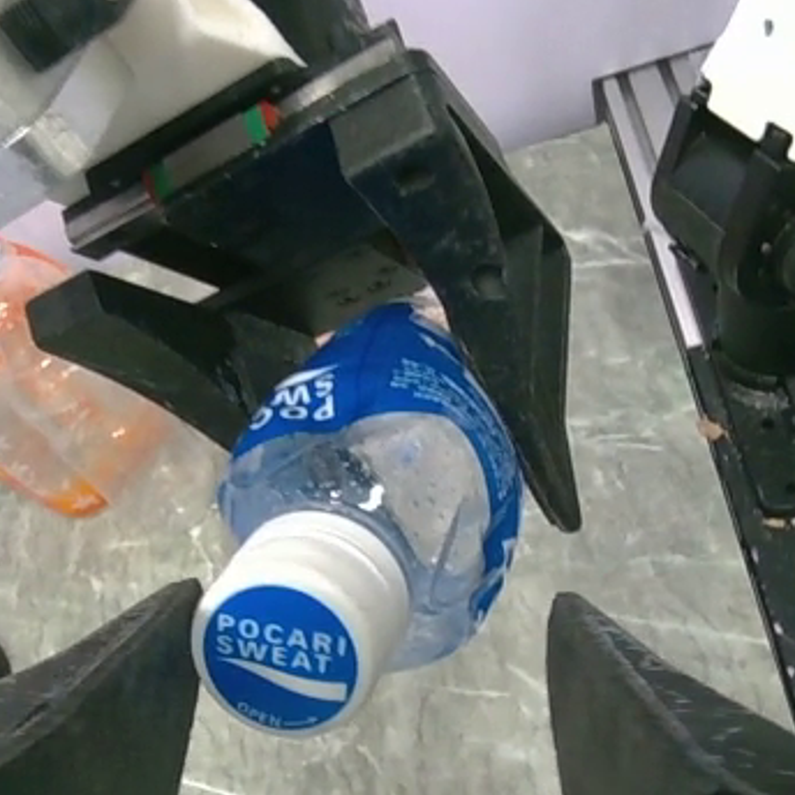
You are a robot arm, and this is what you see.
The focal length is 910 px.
Query: When carrying the white cap at pixel (303, 620) past obstacles, does the arm need less clearance than with the bottle at pixel (370, 493)?
Result: yes
Query: A slot cut to match the width of the bottle at pixel (370, 493) is used for the white cap at pixel (303, 620). Is the slot too narrow or too wide for it?
Result: too wide
